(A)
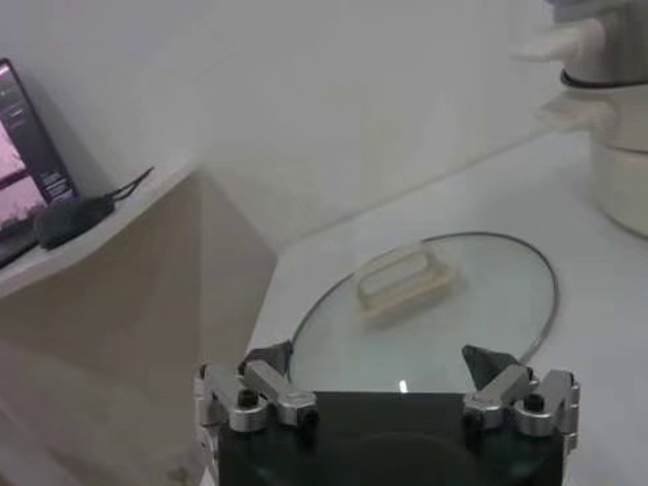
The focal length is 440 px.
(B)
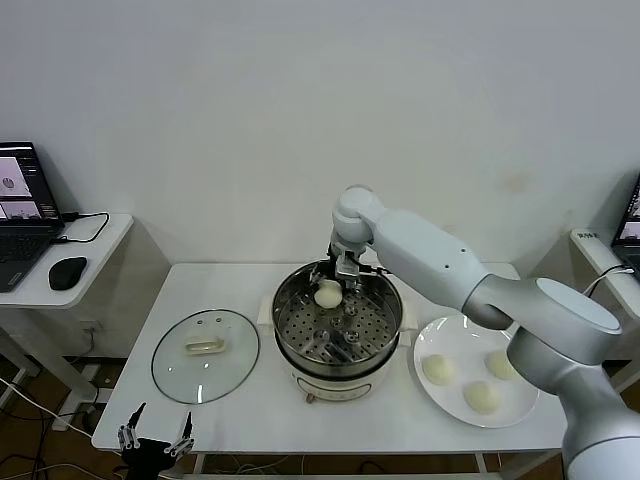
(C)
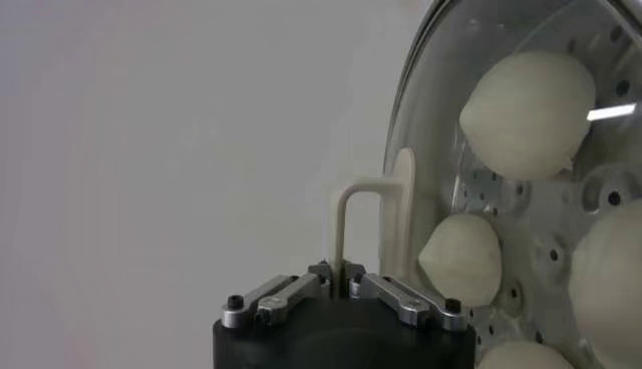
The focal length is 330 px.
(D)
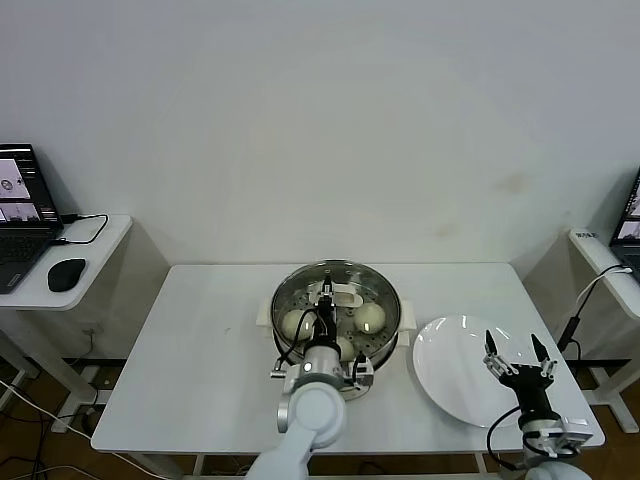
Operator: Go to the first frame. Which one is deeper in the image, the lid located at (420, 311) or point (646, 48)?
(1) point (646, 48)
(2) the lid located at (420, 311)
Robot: 2
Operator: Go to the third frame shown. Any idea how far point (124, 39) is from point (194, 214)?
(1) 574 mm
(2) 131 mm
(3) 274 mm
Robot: 3
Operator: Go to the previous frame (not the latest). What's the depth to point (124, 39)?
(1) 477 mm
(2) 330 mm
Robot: 1
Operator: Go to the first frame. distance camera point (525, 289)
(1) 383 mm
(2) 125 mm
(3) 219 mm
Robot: 1
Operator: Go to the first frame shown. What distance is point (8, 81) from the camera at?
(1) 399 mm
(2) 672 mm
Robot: 2
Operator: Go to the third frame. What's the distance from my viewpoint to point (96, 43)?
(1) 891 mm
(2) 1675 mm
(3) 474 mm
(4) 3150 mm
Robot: 3
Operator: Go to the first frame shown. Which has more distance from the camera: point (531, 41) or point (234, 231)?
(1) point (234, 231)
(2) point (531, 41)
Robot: 1
